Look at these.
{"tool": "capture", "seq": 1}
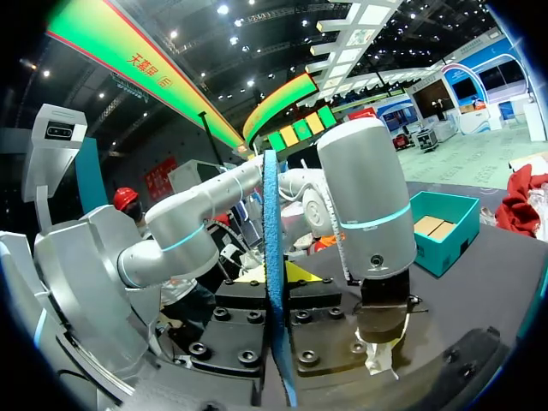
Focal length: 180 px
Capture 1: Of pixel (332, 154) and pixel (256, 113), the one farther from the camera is pixel (256, 113).
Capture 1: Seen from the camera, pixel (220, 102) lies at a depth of 22ft.
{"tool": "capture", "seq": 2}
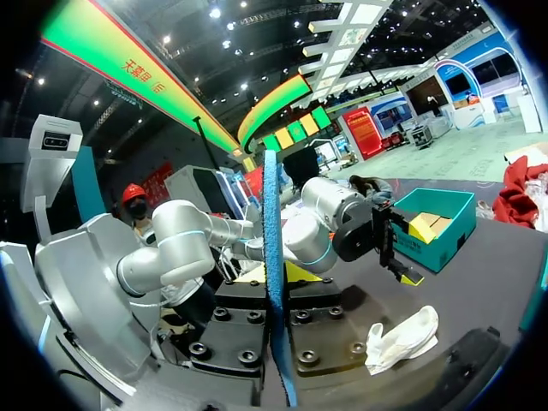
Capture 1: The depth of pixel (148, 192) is 21ft.
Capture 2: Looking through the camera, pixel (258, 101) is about 23ft away.
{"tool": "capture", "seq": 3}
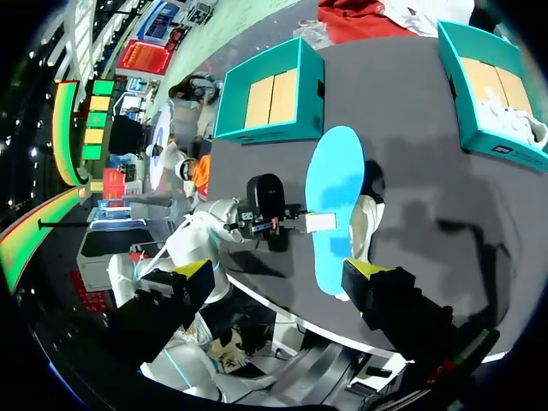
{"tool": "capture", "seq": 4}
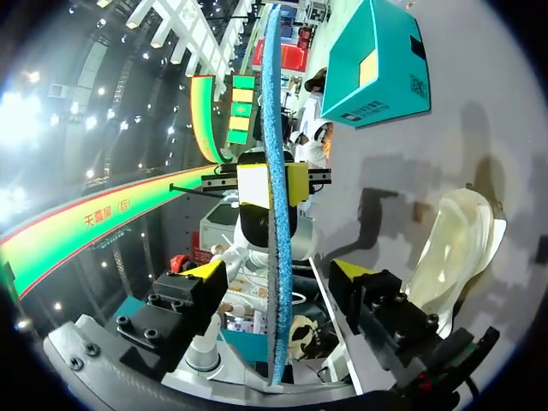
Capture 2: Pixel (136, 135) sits 18ft from the camera.
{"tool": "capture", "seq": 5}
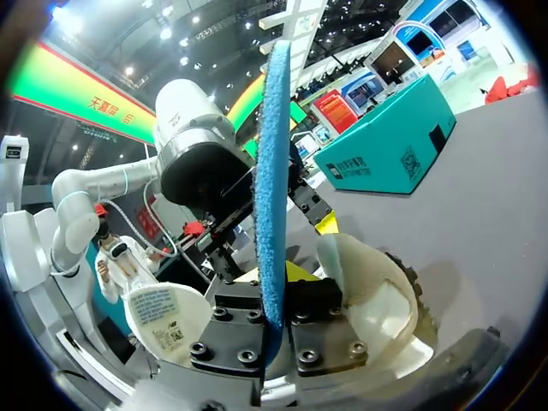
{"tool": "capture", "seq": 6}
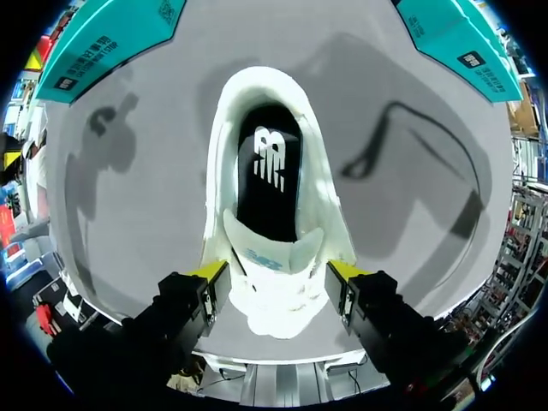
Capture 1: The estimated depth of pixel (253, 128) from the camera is 25ft.
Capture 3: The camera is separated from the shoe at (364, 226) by 1ft.
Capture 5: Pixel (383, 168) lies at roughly 1ft from the camera.
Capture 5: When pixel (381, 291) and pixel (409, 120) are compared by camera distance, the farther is pixel (409, 120).
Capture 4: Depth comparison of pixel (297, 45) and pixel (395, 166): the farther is pixel (297, 45).
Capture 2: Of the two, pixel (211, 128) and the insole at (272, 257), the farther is pixel (211, 128).
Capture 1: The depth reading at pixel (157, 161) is 21ft.
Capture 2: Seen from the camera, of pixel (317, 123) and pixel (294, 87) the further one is pixel (317, 123).
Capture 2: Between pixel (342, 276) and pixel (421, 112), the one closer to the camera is pixel (342, 276).
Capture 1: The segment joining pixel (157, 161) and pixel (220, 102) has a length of 12ft.
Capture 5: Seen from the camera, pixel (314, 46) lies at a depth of 20ft.
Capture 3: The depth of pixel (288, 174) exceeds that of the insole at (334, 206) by 1ft.
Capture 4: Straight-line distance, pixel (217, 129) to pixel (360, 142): 26ft.
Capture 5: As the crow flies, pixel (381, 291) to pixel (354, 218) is 1ft.
